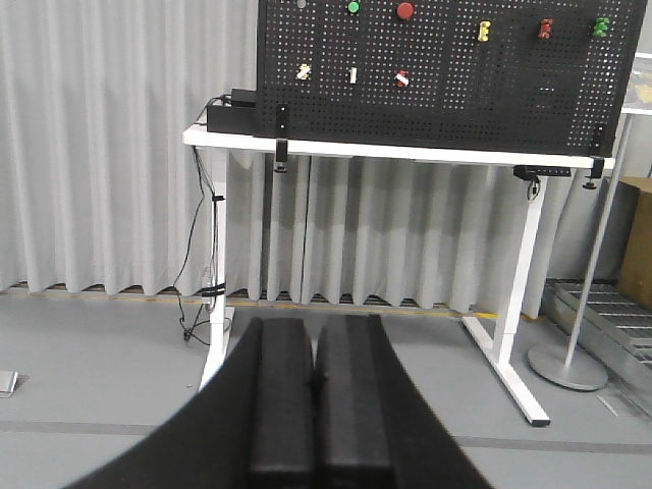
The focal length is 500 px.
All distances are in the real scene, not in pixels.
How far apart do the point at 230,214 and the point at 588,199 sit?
1621 millimetres

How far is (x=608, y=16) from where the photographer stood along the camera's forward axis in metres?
1.29

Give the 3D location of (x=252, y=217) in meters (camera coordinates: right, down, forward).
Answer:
(-0.262, -0.022, 2.108)

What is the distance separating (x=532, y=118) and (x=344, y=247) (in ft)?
3.35

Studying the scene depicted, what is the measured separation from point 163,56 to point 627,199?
2058 millimetres

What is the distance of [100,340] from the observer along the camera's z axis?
185.2 centimetres

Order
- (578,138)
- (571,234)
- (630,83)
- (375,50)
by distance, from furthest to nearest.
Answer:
(571,234), (630,83), (578,138), (375,50)

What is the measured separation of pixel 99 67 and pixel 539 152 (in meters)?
1.57

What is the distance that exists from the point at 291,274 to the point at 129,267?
0.71m

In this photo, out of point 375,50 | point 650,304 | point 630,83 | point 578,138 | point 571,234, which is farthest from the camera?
point 571,234

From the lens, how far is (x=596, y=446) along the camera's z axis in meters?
1.51

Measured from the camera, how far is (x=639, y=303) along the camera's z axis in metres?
2.06

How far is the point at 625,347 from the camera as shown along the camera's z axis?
5.914ft

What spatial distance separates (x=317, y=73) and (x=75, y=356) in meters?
1.27

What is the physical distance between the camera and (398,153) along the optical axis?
4.359 ft

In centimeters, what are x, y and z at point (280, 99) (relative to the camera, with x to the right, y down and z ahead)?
(-8.7, -31.9, 129.9)

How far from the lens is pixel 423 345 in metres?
2.01

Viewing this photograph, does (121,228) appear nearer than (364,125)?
No

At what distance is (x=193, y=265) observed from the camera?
219.5cm

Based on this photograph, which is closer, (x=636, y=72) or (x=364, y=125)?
(x=364, y=125)

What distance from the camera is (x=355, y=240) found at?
218.0 cm

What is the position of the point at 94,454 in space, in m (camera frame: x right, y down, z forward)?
(-0.579, 0.611, 1.330)

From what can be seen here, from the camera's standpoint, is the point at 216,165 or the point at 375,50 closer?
the point at 375,50
